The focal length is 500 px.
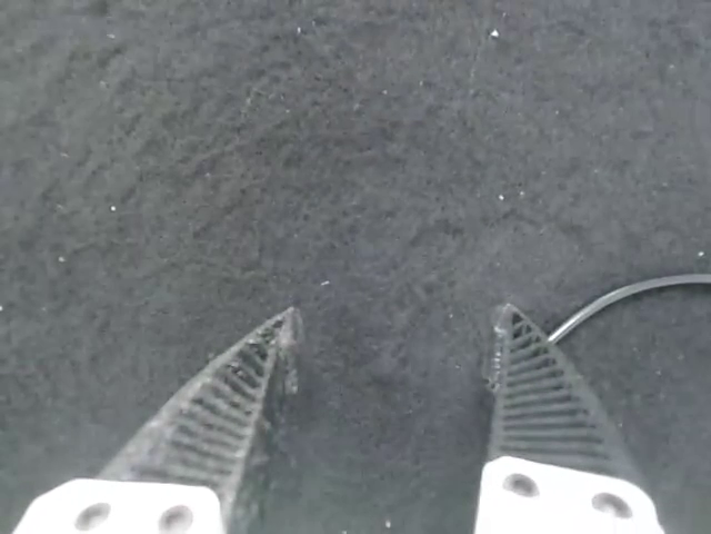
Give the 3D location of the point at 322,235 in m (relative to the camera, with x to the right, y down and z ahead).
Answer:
(-0.007, -0.007, 0.136)

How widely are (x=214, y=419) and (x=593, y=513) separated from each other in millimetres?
63

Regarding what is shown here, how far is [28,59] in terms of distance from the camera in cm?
13.5

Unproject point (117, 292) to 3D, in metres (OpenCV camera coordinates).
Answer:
(-0.062, 0.009, 0.134)

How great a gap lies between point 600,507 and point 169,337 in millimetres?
105

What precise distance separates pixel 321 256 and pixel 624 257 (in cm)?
8.4

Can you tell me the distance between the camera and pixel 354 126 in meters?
0.138

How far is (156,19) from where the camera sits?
0.447ft

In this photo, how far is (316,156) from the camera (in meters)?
0.137

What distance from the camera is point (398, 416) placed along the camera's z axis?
0.136 meters

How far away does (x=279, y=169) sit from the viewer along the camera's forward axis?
13.6 cm

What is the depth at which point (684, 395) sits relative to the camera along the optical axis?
0.139 m

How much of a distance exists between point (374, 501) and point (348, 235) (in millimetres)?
71

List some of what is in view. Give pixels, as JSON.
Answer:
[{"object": "cable", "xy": [622, 295]}]

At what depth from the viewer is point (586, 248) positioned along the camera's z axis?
0.139m
